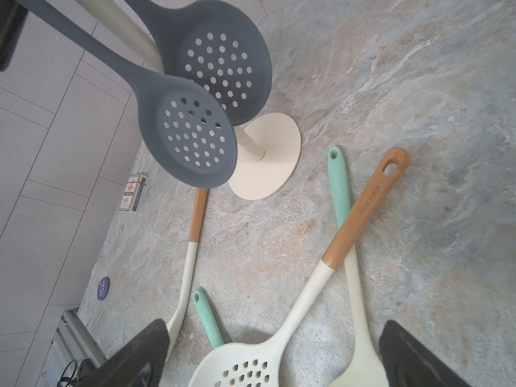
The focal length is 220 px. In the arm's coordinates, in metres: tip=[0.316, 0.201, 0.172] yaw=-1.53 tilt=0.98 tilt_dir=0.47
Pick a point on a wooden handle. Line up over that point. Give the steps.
Wooden handle: at (380, 186)
Going straight down, the gripper lands at: (356, 314)
Offset right in the image ≈ 0.044 m
Offset up in the image ≈ 0.105 m
Image right, in the arm's axes = (cos(yaw), sin(yaw)) = (cos(-1.53), sin(-1.53)) = (0.041, -0.999)
Image up, in the arm's axes = (-sin(yaw), cos(yaw)) = (0.999, 0.041)
Move = offset right × image right + offset up × image up = 0.044 × (0.041, -0.999) + 0.105 × (0.999, 0.041) = (0.107, -0.040) m
New position = tip + move = (0.316, 0.201) + (0.107, -0.040) = (0.423, 0.161) m
Distance to move = √(0.107² + (-0.040)²) = 0.114 m
Lined up already (within 0.02 m)? 0.114 ≥ 0.02, so no
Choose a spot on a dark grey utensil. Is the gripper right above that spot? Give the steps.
Dark grey utensil: at (186, 126)
Going straight down, the gripper lands at: (356, 314)
Offset right in the image ≈ -0.091 m
Offset up in the image ≈ 0.144 m
Image right, in the arm's axes = (cos(yaw), sin(yaw)) = (cos(-1.53), sin(-1.53)) = (0.041, -0.999)
Image up, in the arm's axes = (-sin(yaw), cos(yaw)) = (0.999, 0.041)
Move = offset right × image right + offset up × image up = -0.091 × (0.041, -0.999) + 0.144 × (0.999, 0.041) = (0.140, 0.097) m
New position = tip + move = (0.316, 0.201) + (0.140, 0.097) = (0.456, 0.298) m
Distance to move = √(0.140² + 0.097²) = 0.170 m
Lined up (within 0.02 m)? 0.170 ≥ 0.02, so no
